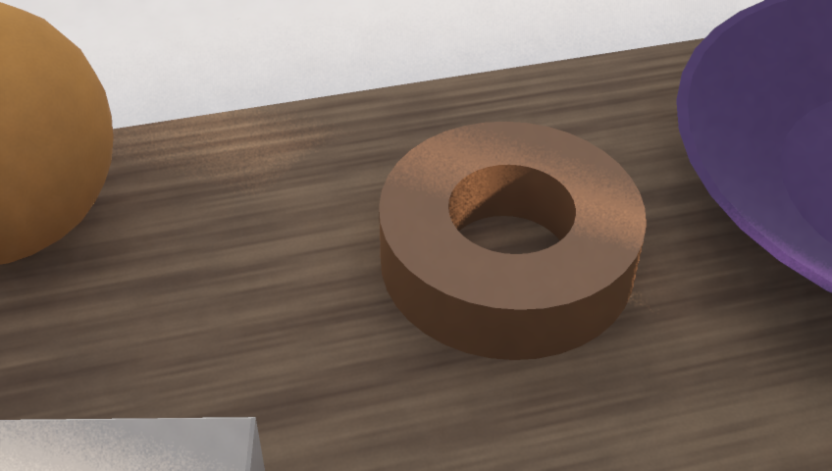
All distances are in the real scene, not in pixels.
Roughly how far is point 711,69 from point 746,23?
2.5cm

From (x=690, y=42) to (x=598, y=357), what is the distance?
0.446 feet

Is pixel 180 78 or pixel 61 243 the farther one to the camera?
pixel 180 78

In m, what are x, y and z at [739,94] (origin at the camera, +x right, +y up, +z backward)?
(0.093, 0.041, -0.313)

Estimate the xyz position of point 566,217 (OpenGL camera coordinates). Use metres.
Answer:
(0.039, 0.005, -0.283)

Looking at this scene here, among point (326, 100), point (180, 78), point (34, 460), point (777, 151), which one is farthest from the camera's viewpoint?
point (180, 78)

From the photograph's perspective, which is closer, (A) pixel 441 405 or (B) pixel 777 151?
(A) pixel 441 405

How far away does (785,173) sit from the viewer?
11.97 inches

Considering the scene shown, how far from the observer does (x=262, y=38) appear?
1.575 meters

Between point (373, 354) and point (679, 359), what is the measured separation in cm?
7.4

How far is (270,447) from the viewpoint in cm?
24.6

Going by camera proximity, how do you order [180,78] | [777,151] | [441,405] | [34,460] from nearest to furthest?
1. [34,460]
2. [441,405]
3. [777,151]
4. [180,78]

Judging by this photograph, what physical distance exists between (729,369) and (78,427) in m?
0.150

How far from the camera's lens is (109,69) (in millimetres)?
1524

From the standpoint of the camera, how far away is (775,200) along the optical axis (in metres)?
0.291

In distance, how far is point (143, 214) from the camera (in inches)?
11.70

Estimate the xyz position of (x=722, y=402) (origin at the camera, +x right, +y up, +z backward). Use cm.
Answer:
(7.2, -3.9, -25.5)

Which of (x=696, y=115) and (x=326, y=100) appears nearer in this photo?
(x=696, y=115)

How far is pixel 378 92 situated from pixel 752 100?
11.1 centimetres

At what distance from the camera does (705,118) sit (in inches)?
11.75

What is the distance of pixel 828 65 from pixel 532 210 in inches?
4.34

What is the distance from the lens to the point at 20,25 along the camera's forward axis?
0.849ft

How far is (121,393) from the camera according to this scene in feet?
0.839
